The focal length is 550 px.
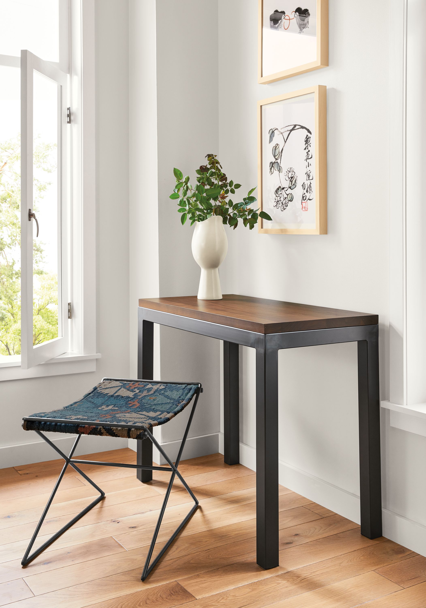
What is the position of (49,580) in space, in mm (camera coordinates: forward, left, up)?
(1811, 538, -908)

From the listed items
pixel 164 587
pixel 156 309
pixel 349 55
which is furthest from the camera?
pixel 156 309

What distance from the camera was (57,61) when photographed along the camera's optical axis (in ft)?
9.63

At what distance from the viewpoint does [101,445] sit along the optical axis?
10.1 feet

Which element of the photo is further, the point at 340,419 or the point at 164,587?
the point at 340,419

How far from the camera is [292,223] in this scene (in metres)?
2.41

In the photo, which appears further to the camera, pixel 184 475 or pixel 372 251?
pixel 184 475

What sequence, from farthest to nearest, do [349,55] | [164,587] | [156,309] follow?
1. [156,309]
2. [349,55]
3. [164,587]

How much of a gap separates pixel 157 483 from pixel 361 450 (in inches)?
40.4

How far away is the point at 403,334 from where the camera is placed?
1.92 metres

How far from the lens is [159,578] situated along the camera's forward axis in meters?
1.81

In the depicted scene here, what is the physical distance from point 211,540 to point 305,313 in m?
0.92

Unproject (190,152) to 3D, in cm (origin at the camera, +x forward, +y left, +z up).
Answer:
(286, 12, 79)

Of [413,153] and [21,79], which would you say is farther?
[21,79]

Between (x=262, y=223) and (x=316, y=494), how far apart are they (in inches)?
48.7

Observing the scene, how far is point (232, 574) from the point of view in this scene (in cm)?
184

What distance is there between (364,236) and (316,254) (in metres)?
0.28

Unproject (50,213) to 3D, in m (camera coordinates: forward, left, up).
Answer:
(2.85, 0.84, 0.47)

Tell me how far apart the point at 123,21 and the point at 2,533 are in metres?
2.59

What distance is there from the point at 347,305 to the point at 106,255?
4.74ft

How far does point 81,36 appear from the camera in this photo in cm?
288

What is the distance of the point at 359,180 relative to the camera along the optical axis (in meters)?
2.09

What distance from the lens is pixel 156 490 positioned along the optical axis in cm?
250
